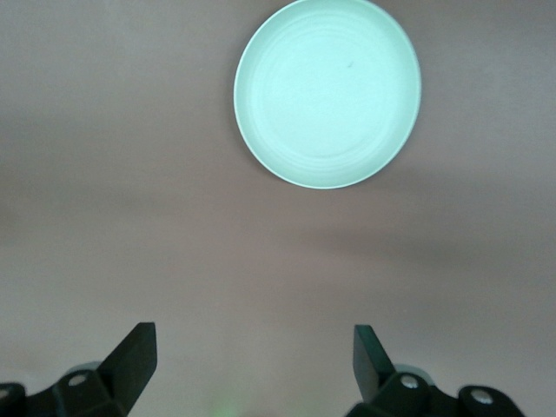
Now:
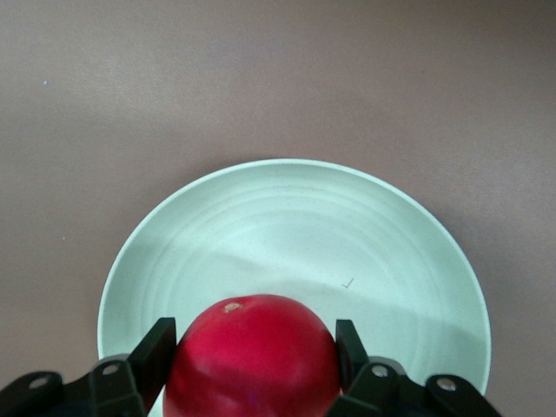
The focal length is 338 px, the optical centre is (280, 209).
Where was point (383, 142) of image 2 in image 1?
out of view
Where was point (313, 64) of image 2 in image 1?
out of view
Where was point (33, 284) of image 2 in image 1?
[188, 98]
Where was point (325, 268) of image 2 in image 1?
[338, 57]
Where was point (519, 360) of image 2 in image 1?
[439, 91]
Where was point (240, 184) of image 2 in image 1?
[291, 16]
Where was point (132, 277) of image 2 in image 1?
[244, 77]
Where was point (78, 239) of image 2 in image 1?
[209, 67]
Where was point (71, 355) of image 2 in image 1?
[214, 134]
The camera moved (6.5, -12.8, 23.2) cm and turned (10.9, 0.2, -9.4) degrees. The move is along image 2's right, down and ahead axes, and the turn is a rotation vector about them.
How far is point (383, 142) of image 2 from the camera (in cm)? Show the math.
In image 1: out of view, so can't triangulate
Depth by eye ≈ 19.9 cm
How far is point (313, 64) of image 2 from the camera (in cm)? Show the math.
In image 1: out of view, so can't triangulate
Depth by eye ≈ 19.6 cm
